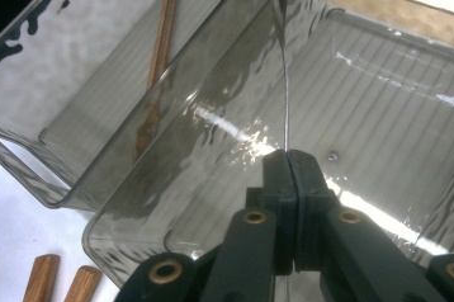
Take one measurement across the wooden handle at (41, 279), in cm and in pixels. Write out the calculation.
Actual size ≈ 1.7 cm
Edge pixels: (29, 276), (52, 282)
Size in pixels = √((52 − 29)² + (282 − 276)²) = 24 px
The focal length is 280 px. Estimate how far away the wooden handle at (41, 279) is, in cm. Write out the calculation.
Distance = focal length × actual size ÷ size in pixels = 280 × 1.7 ÷ 24 = 19.8 cm
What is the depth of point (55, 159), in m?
0.243
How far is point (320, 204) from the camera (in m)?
0.077
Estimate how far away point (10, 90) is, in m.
0.231
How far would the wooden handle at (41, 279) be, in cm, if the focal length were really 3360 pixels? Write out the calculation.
Distance = focal length × actual size ÷ size in pixels = 3360 × 1.7 ÷ 24 = 238.0 cm
